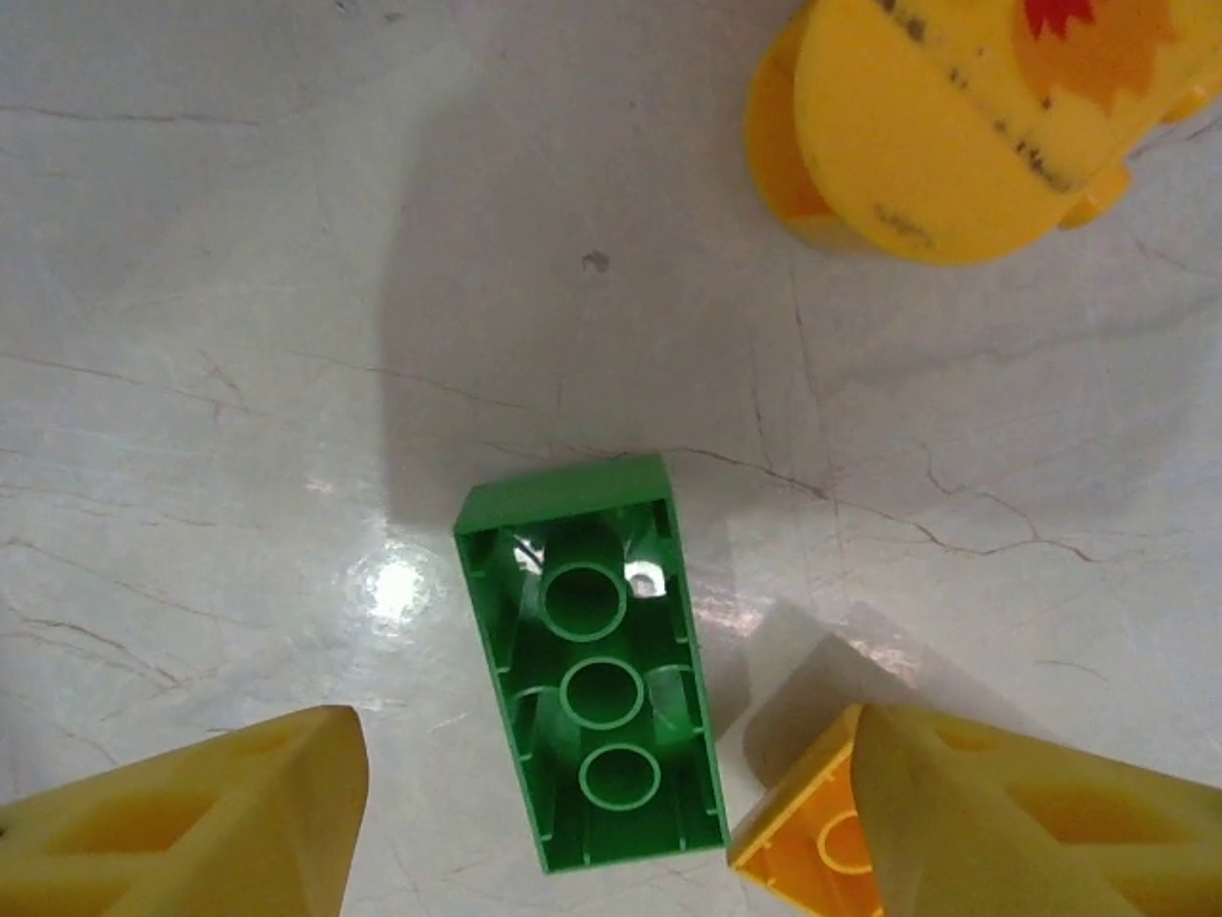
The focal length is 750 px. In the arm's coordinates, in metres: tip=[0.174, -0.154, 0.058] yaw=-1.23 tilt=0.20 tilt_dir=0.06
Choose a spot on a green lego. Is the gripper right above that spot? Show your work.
Green lego: at (569, 553)
Going straight down, the gripper lands at: (597, 656)
Error right in the picture ≈ -0.004 m
Error up in the picture ≈ 0.015 m
Picture right, in the arm's axes = (cos(yaw), sin(yaw)) = (cos(-1.23), sin(-1.23)) = (0.334, -0.942)
Picture up, in the arm's axes = (-sin(yaw), cos(yaw)) = (0.942, 0.334)
Move = error right × picture right + error up × picture up = -0.004 × (0.334, -0.942) + 0.015 × (0.942, 0.334) = (0.013, 0.009) m
Goal = tip + move = (0.174, -0.154) + (0.013, 0.009) = (0.187, -0.145) m
Length of the move = √(0.013² + 0.009²) = 0.016 m
Lined up (within 0.02 m)? 0.016 < 0.02, so yes
